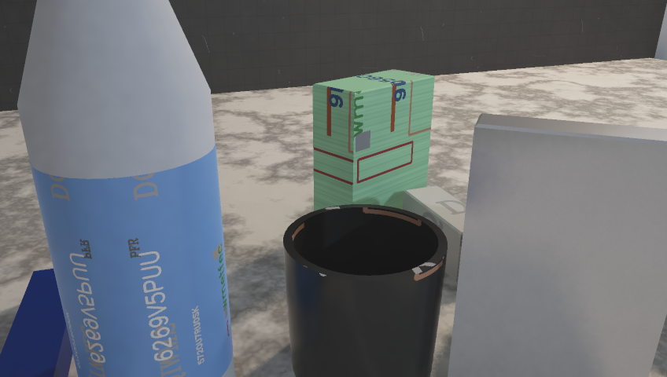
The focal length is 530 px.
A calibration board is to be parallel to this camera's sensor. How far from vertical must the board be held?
22°.

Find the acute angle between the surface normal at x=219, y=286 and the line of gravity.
90°.

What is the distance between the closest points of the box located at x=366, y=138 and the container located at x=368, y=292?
53 mm.

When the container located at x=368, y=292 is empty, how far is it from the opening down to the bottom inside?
44 mm.

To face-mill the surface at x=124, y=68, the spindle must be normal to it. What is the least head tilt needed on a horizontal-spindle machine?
20°.

